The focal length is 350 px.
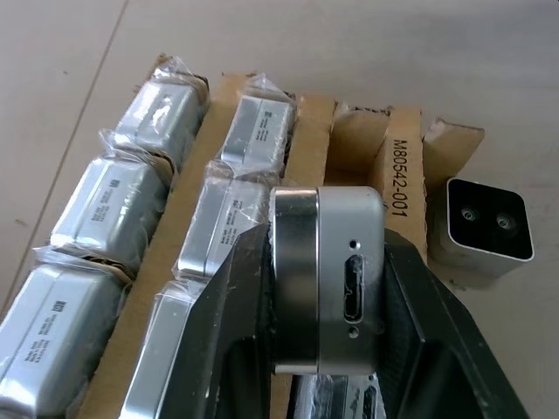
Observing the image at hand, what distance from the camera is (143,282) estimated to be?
0.125 meters

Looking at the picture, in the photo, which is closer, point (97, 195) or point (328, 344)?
point (328, 344)

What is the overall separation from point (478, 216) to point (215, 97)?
146 mm

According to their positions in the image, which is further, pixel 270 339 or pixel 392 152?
pixel 392 152

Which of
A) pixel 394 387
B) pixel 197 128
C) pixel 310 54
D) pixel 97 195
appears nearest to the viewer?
pixel 394 387

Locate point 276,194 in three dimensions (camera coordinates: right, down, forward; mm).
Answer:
(-1, -4, 77)

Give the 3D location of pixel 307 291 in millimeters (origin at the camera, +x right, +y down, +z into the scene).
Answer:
(6, 17, 72)

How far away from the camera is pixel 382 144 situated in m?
0.174

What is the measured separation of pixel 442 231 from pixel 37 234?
0.663 ft

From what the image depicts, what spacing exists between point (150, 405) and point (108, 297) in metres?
0.039

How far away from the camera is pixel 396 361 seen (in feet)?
0.211

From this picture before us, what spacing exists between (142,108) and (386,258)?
5.07 inches

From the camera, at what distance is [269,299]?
6.7 cm

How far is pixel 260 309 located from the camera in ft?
0.199

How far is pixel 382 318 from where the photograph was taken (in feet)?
0.232

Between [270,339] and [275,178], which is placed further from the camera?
[275,178]

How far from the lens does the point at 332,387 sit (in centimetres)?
10.1

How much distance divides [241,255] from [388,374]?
3.8 centimetres

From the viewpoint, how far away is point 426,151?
6.77 inches

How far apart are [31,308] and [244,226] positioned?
0.071m

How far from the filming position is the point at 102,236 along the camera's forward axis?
0.120 m

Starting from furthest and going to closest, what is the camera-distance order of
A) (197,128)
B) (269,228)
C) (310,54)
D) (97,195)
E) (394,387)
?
(310,54) > (197,128) > (97,195) > (269,228) > (394,387)

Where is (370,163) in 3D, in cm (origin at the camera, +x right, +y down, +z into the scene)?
(4.8, -2.5, 18.5)
